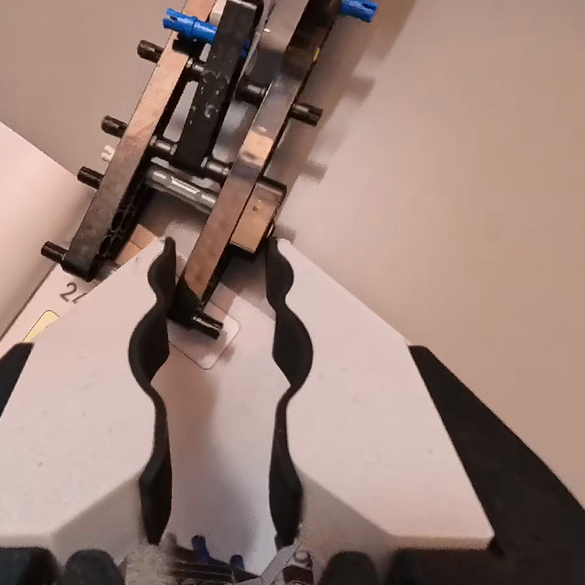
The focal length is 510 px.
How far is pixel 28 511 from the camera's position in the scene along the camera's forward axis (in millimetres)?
61

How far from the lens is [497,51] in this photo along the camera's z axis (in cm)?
16.3

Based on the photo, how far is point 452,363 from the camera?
149 mm

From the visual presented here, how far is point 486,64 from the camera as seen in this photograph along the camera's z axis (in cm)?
16.3

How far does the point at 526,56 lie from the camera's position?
0.533 feet

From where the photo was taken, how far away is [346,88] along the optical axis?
165mm

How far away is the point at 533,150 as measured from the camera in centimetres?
15.8

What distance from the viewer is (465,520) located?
69 millimetres

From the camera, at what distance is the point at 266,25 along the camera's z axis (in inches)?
5.26
